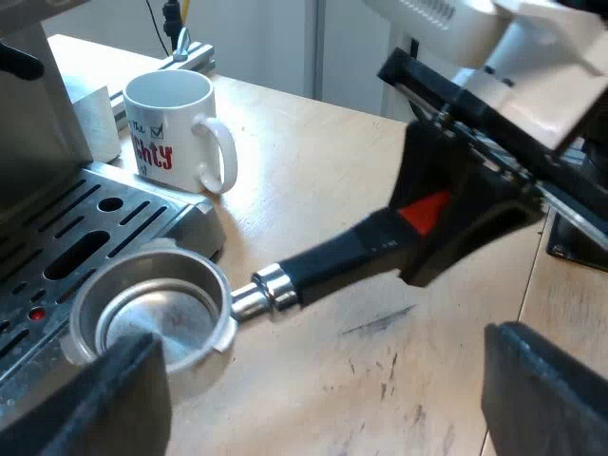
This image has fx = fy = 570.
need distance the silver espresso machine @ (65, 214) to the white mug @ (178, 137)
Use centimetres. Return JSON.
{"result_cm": 12.5}

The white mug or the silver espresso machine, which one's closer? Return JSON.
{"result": "silver espresso machine"}

